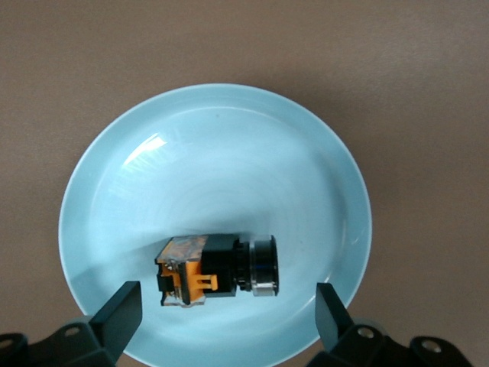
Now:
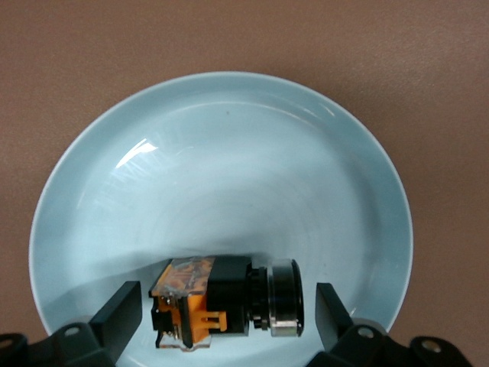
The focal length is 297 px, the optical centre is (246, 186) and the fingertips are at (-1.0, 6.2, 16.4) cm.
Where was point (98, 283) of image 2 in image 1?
[113, 259]
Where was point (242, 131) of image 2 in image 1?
[230, 131]
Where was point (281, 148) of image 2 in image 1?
[263, 145]
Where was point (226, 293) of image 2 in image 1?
[216, 261]
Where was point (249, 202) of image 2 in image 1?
[237, 190]
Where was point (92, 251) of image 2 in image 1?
[108, 231]
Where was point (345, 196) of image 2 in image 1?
[317, 185]
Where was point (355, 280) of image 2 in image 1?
[327, 256]
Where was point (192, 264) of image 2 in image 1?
[190, 240]
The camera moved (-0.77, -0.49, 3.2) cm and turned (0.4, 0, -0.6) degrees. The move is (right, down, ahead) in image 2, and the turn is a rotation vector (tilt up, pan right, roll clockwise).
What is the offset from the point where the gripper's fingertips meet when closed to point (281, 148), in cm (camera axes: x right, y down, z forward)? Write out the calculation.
In image 1: (263, 145)
Lens distortion: small
With the camera's turn undone = (263, 145) rotated by (-0.4, 0, 0.6) degrees = (263, 147)
Shift in x = 263 − 281 = -18 px
Pixels from centre = 263 − 246 = 17 px
Depth = (focal length × move right − pixels from centre × move ahead) / shift = (297 × (-0.77) − 17 × 3.2) / (-18) = (-228.69 − 54.4) / (-18) = -283.09 / (-18) = 15.7 cm
Right of the camera = (x − centre x) × depth / focal length = (281 − 246) × 15.7 / 297 = 1.9 cm
Down from the camera = (y − centre y) × depth / focal length = (148 − 186) × 15.7 / 297 = -2.0 cm
Offset = (right, down, depth) − fingertips = (1.9, -2.0, 15.7) − (-1.0, 6.2, 16.4) = (2.9, -8.2, -0.7) cm
If I closed now, would that point be between the fingertips? no
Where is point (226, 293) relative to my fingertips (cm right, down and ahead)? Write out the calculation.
In image 1: (216, 261)
Lens distortion: small
With the camera's turn undone = (216, 261) rotated by (-0.4, 0, 0.6) degrees = (215, 263)
Shift in y = 263 − 293 = -30 px
Pixels from centre = 263 − 186 = 77 px
Depth = (focal length × move down − pixels from centre × move ahead) / shift = (297 × (-0.49) − 77 × 3.2) / (-30) = (-145.53 − 246.4) / (-30) = -391.93 / (-30) = 13.1 cm
Right of the camera = (x − centre x) × depth / focal length = (226 − 246) × 13.1 / 297 = -0.9 cm
Down from the camera = (y − centre y) × depth / focal length = (293 − 186) × 13.1 / 297 = 4.7 cm
Offset = (right, down, depth) − fingertips = (-0.9, 4.7, 13.1) − (-1.0, 6.2, 16.4) = (0.1, -1.5, -3.3) cm
If I closed now, would that point be between the fingertips? maybe
